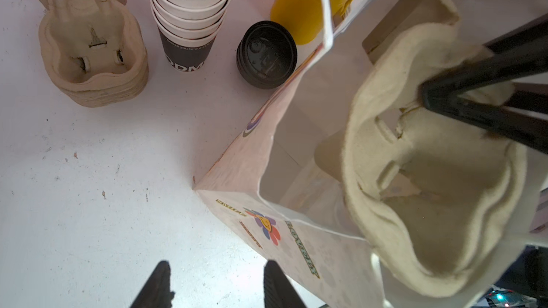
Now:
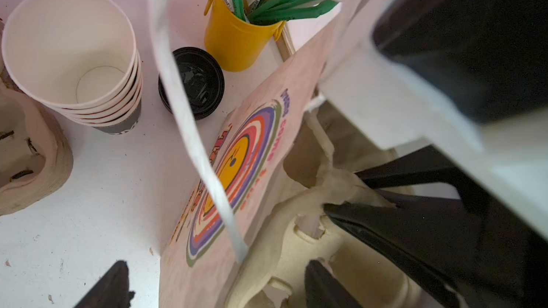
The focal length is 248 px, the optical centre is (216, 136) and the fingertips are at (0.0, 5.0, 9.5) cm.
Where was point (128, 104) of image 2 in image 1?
[214, 27]
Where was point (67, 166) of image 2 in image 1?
[143, 81]
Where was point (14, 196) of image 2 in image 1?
[107, 83]
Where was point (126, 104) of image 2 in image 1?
[213, 26]
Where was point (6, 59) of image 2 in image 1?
out of view
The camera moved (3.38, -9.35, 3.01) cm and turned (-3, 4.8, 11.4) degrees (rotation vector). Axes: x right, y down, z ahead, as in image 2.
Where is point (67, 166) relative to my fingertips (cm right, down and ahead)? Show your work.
Match in image 1: (143, 81)
Lens distortion: small
Without the rotation = (143, 81) rotated by (3, -4.8, -11.4) degrees = (108, 84)
Disparity in y = 84 − 166 = -82 px
Pixels from centre = 84 − 136 = -52 px
Depth = (focal length × move down − pixels from centre × move ahead) ÷ disparity = (248 × (-9.35) − (-52) × 3.01) ÷ (-82) = (-2318.8 − (-156.52)) ÷ (-82) = -2162.28 ÷ (-82) = 26.4 cm
Right of the camera ≈ -15.9 cm
Down from the camera ≈ 2.9 cm
From the fingertips = (right, down, depth) − fingertips = (-15.9, 2.9, 26.4) − (0.0, 5.0, 9.5) = (-15.9, -2.1, 16.9) cm
Between the fingers? no
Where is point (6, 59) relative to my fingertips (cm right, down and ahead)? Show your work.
Match in image 1: out of view, so can't triangulate
Estimated depth ≈ 16.6 cm
Right of the camera ≈ -14.1 cm
Down from the camera ≈ -4.9 cm
From the fingertips = (right, down, depth) − fingertips = (-14.1, -4.9, 16.6) − (0.0, 5.0, 9.5) = (-14.1, -9.9, 7.1) cm
Between the fingers? no
